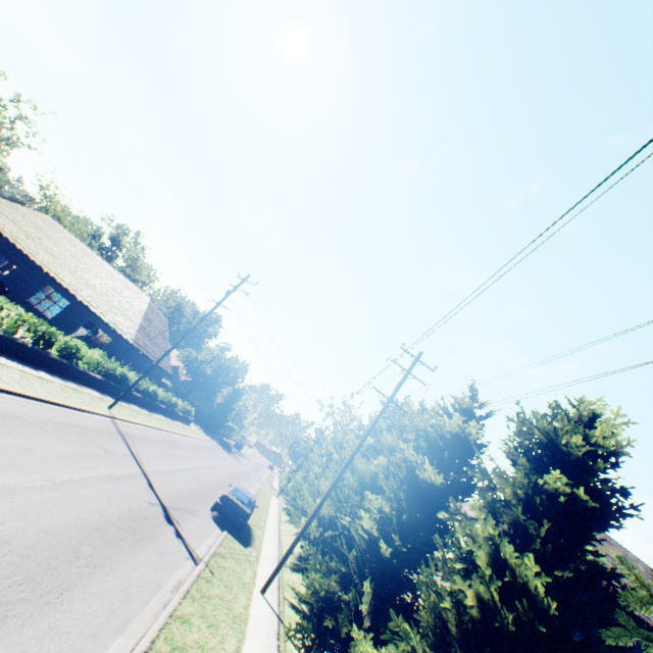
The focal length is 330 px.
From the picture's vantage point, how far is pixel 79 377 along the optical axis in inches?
759

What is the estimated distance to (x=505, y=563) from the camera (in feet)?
18.0

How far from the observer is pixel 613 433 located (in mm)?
6461

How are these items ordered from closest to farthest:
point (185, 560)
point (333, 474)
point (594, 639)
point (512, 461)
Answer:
point (594, 639) < point (512, 461) < point (185, 560) < point (333, 474)

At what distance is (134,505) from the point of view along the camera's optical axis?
1083 centimetres

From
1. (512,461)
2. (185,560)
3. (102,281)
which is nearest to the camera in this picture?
(512,461)

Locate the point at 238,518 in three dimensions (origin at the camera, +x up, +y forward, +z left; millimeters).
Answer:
(-9462, 16062, 4342)

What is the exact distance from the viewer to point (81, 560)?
682 centimetres

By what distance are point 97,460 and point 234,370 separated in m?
56.0

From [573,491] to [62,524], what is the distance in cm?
1064

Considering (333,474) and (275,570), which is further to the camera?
(333,474)

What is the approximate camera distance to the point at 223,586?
10.3m

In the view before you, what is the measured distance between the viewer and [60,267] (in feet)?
95.9

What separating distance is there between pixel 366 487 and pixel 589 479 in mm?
11660

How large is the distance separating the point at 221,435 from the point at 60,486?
63.0 meters

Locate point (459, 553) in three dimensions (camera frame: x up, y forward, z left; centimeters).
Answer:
(-452, 651, -265)

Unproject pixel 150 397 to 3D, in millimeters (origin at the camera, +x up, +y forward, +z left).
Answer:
(-6583, 30312, 16340)

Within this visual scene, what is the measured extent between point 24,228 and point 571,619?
43913 millimetres

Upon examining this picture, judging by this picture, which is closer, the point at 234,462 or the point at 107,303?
the point at 107,303

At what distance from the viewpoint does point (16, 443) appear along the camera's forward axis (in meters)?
8.90

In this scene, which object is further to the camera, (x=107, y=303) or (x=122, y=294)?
(x=122, y=294)

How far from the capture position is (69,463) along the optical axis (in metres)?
10.1

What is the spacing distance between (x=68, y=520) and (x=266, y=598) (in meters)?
7.86
